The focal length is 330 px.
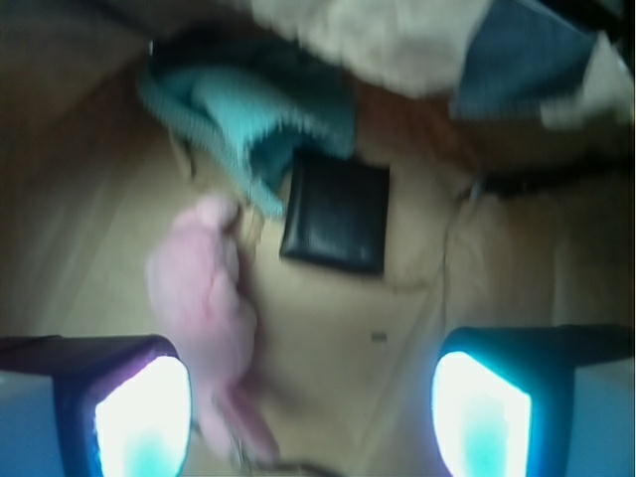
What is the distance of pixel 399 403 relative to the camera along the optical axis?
152 mm

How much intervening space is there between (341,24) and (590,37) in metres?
0.045

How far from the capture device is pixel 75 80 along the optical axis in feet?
0.339

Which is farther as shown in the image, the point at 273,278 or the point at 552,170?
the point at 273,278

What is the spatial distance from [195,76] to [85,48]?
0.038 m

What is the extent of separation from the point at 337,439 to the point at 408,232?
104mm

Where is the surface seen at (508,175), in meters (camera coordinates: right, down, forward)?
(0.077, -0.025, 0.119)

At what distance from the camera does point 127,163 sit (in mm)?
155

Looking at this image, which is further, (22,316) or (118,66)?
(22,316)

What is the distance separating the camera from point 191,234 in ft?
0.439

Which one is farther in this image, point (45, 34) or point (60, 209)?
point (60, 209)

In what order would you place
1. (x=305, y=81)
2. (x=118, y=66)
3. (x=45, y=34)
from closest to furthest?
1. (x=45, y=34)
2. (x=118, y=66)
3. (x=305, y=81)

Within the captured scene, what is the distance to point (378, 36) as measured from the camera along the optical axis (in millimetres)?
62

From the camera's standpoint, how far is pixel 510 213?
0.125m

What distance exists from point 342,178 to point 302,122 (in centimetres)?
3.3

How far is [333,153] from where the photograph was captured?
0.139 m

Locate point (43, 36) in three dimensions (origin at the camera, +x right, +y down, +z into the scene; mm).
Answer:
(-71, -57, 81)

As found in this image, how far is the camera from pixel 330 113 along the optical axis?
0.460 ft

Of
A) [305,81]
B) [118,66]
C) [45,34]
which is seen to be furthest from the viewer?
[305,81]

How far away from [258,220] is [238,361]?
0.065 m

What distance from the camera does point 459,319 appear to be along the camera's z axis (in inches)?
5.85

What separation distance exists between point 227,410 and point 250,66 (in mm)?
133

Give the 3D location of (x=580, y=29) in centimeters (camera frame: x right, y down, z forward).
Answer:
(5.0, -3.8, 5.1)
